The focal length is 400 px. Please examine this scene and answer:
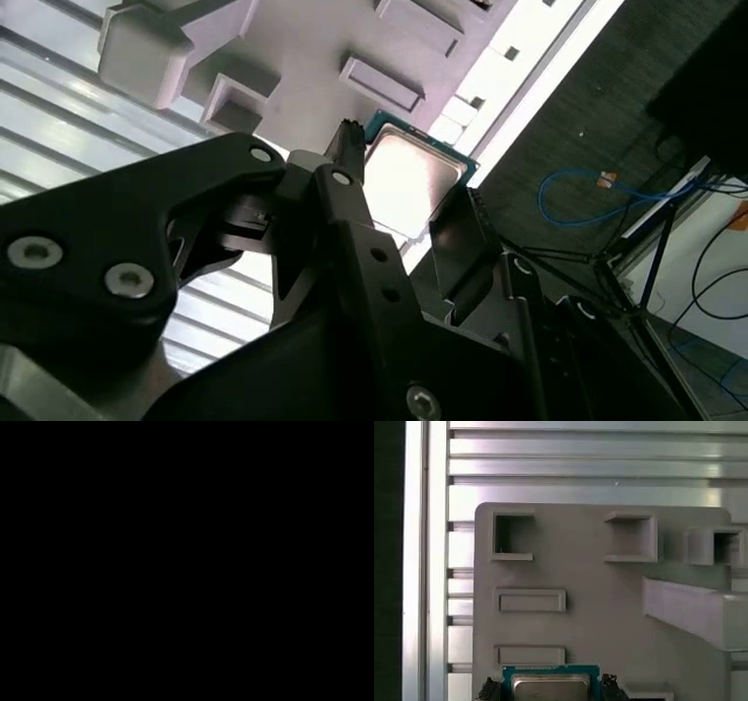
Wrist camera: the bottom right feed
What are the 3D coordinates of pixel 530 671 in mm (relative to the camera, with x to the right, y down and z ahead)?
(-12, 42, 154)

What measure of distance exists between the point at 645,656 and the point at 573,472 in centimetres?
16.8

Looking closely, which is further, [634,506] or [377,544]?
[377,544]

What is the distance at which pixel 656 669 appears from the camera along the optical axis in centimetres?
34.9

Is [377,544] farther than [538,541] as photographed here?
Yes

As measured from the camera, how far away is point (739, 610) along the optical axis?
0.682ft

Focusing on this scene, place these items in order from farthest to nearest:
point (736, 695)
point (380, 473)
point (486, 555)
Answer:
point (380, 473), point (736, 695), point (486, 555)

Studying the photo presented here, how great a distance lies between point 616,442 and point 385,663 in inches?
41.63

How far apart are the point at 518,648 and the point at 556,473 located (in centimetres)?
15.0

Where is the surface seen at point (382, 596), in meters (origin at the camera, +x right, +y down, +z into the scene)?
(-0.524, 0.106, 1.145)

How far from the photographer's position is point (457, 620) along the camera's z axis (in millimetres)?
338

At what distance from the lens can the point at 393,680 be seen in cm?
115.3

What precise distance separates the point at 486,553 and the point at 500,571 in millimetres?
19

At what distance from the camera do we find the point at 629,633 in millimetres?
346

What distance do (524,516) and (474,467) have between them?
70mm

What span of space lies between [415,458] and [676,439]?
22.7 cm

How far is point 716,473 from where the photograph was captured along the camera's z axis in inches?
14.13

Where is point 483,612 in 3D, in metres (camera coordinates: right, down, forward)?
(-0.065, 0.042, 0.331)

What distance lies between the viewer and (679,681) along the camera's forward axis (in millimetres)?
352

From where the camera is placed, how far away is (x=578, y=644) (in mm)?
341

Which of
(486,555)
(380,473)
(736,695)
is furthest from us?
(380,473)

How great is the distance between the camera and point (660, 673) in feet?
1.15
